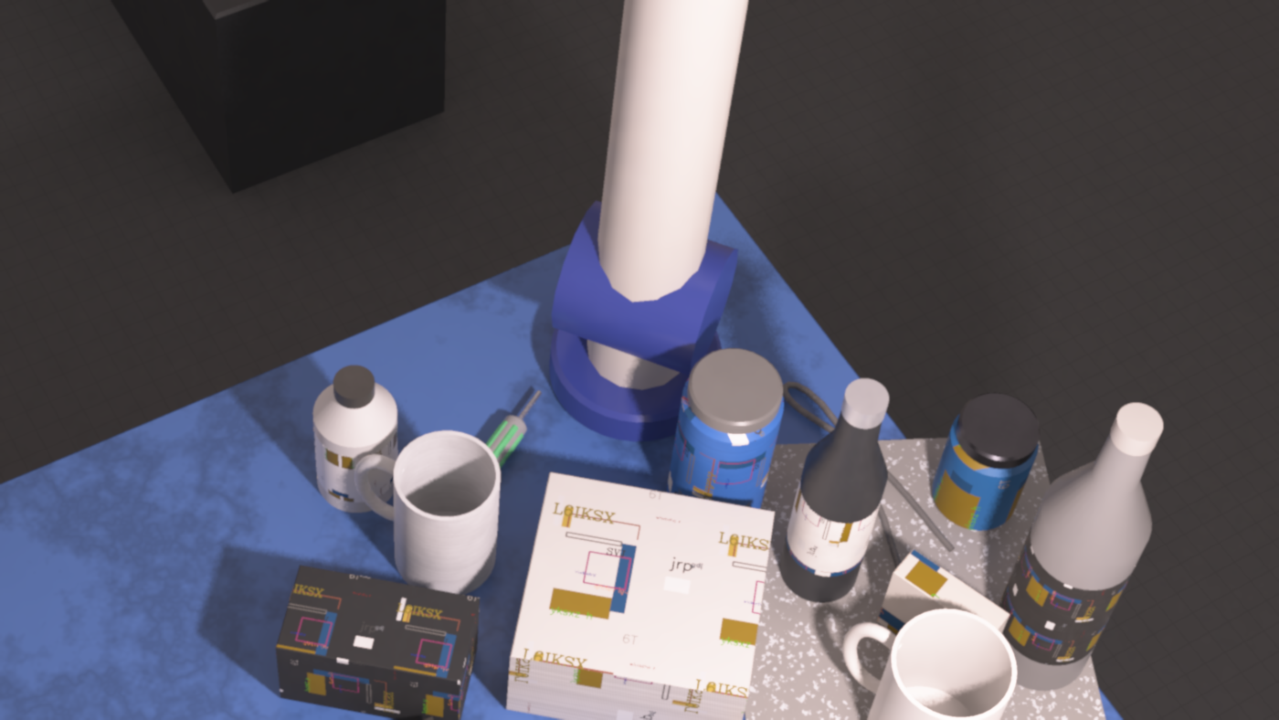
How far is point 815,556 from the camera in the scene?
5.511 ft

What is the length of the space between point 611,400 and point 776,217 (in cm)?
114.8

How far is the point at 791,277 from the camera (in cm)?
283.9

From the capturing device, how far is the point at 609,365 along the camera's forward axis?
177.6 centimetres

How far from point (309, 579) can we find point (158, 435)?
22.6 centimetres

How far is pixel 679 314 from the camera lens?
1695 millimetres

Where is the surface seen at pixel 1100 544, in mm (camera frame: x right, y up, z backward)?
(309, -124, -1542)

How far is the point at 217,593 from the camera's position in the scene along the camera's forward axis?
1696mm

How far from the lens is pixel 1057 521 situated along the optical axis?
1555mm

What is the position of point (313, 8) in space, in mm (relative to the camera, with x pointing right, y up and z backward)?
(-378, 407, -2664)

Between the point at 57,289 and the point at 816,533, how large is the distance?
1.376 m

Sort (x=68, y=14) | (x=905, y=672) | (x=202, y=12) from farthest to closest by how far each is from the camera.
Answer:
(x=68, y=14) > (x=202, y=12) > (x=905, y=672)

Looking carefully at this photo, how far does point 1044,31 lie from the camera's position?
312.0 cm

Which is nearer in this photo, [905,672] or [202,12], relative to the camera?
[905,672]

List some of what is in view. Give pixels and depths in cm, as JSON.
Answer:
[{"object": "mug", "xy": [937, 668], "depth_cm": 166.6}, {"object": "jar", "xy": [986, 461], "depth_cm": 170.1}]

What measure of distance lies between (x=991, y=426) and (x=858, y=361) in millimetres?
1063

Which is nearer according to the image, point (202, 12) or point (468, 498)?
point (468, 498)

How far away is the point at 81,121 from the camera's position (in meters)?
2.893
